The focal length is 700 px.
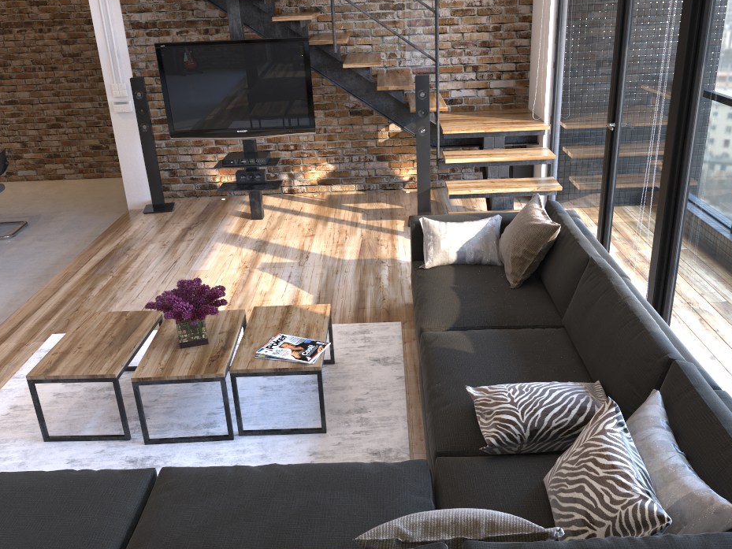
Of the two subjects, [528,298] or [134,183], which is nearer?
[528,298]

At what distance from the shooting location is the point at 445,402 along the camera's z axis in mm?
2712

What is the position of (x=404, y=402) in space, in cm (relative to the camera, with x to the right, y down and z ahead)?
(19, 62, 337)

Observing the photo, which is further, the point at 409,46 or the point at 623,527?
the point at 409,46

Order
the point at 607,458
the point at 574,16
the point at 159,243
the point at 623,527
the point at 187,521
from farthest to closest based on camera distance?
the point at 159,243 → the point at 574,16 → the point at 187,521 → the point at 607,458 → the point at 623,527

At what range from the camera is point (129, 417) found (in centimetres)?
336

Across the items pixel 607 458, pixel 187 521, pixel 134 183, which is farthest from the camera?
pixel 134 183

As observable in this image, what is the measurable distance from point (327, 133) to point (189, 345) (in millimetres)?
3871

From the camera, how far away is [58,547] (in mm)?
2084

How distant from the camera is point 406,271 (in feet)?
16.2

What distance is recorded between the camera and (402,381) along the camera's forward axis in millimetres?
3547

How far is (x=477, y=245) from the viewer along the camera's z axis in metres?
3.93

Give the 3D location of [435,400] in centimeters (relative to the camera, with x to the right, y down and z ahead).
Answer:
(28, 50, 276)

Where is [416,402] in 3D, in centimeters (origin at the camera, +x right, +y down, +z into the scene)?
(24, 62, 337)

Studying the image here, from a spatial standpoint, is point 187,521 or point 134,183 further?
point 134,183

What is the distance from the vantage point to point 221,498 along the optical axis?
7.32ft

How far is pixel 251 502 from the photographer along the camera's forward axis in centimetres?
220

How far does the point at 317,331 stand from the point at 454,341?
2.16 ft

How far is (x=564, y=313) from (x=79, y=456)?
231cm

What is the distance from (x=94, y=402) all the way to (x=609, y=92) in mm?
3517

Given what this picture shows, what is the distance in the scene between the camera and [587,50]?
485 cm

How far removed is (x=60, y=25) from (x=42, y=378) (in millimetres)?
6315

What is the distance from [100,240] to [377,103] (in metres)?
2.71
